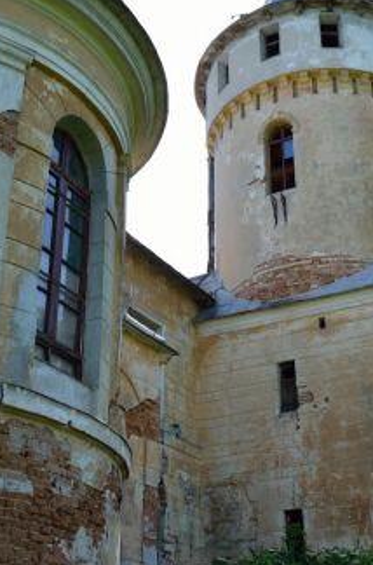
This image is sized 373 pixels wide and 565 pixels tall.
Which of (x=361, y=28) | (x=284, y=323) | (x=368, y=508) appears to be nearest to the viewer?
(x=368, y=508)

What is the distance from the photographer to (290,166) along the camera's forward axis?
1860 centimetres

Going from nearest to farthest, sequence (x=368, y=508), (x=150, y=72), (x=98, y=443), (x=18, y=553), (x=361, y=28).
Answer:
(x=18, y=553) → (x=98, y=443) → (x=150, y=72) → (x=368, y=508) → (x=361, y=28)

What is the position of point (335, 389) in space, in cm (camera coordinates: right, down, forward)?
(267, 192, 1498)

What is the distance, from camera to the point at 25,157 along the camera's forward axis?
7.38m

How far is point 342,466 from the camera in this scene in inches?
562

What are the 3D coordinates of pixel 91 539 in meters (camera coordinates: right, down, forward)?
(-0.77, 2.09, 6.78)

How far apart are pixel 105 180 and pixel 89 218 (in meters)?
0.44

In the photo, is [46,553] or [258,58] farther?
[258,58]

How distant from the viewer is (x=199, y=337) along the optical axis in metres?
17.0

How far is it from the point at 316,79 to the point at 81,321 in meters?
12.7

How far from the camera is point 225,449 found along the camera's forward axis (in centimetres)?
1570

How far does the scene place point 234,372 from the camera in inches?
647

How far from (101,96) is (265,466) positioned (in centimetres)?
874

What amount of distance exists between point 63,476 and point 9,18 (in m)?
4.14

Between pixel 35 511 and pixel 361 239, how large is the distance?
478 inches

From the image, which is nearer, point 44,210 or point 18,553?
point 18,553

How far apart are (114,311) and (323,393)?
24.9 ft

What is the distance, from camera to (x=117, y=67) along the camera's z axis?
8.83 m

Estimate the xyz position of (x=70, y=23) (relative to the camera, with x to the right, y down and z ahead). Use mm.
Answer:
(-1119, -2497, 8227)

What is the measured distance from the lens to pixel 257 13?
2020 cm

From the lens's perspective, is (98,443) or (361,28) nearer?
(98,443)

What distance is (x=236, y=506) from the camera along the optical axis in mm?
15133
